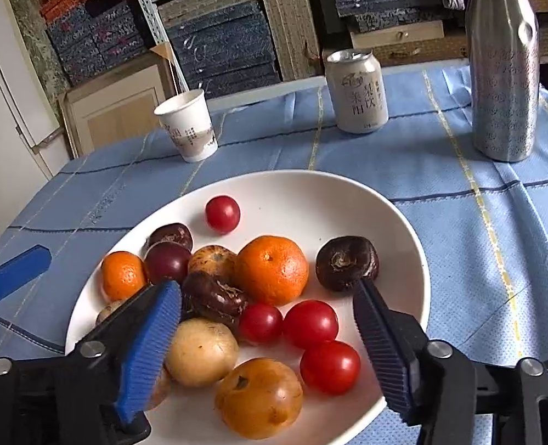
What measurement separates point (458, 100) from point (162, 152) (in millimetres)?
443

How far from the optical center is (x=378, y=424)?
0.152m

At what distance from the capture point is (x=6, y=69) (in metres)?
1.024

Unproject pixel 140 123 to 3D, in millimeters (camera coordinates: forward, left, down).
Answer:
(1269, 548, -399)

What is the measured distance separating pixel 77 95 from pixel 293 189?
1.448m

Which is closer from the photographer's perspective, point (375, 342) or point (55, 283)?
point (375, 342)

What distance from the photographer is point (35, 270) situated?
17.8 cm

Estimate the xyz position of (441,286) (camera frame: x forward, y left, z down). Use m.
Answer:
(0.204, -0.112, 0.044)

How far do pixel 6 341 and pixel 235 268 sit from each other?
297 mm

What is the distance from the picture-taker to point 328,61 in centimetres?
34.5

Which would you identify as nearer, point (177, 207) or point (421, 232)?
point (421, 232)

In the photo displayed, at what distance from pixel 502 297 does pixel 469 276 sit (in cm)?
2.9

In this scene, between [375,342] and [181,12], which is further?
[181,12]

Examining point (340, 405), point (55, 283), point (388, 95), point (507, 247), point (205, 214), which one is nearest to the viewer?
point (340, 405)

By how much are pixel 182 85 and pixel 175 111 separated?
977mm

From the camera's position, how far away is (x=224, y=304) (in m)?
0.188

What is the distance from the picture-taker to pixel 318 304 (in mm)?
183

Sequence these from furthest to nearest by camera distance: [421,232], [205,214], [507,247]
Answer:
1. [205,214]
2. [421,232]
3. [507,247]

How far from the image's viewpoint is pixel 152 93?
3.933 ft

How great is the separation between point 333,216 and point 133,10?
1.382 metres

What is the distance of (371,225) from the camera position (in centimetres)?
23.3

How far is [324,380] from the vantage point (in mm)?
155

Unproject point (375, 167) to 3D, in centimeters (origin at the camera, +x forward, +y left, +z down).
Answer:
(32.3, -10.1, -5.4)
